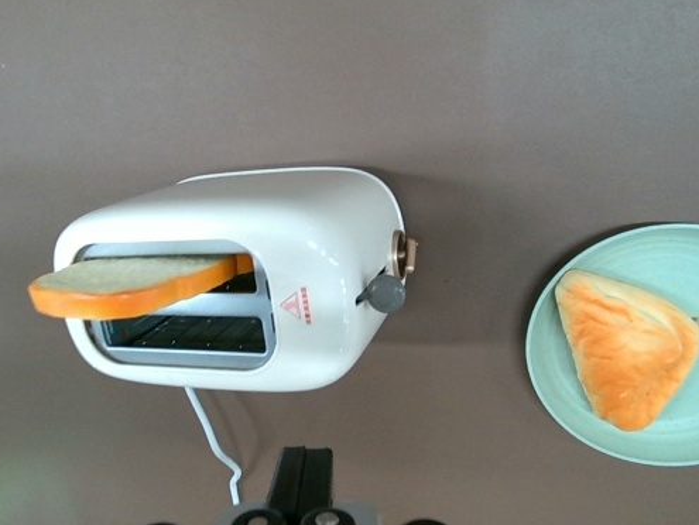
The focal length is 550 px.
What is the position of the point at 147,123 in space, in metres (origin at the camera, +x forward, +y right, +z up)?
(0.506, -0.188, 0.129)

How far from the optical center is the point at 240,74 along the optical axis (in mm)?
466

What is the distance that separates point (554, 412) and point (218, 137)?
0.37m

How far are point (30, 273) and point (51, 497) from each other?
32.3 cm

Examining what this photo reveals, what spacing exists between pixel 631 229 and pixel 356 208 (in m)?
0.21

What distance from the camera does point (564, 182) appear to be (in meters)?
0.41

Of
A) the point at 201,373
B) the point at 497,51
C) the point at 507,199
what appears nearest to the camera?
the point at 201,373

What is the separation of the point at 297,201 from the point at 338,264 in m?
0.05

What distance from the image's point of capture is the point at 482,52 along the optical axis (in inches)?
16.00

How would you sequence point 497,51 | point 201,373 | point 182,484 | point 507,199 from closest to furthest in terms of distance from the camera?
1. point 201,373
2. point 497,51
3. point 507,199
4. point 182,484

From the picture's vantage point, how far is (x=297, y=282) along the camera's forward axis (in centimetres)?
32.1

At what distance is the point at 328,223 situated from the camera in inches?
12.75

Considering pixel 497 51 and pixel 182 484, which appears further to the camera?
pixel 182 484

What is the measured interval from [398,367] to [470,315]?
0.09 m

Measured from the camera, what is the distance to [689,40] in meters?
0.37

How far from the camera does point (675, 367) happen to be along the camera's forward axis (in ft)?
1.30

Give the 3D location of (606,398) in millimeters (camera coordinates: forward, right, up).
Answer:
(412, 196, -104)

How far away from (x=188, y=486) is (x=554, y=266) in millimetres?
478

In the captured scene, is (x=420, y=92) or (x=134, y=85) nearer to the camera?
(x=420, y=92)

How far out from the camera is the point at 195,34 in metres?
0.47

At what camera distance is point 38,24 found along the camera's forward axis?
51.1cm

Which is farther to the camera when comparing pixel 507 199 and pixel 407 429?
pixel 407 429

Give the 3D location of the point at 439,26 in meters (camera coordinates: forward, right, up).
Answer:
(0.410, 0.067, 0.176)
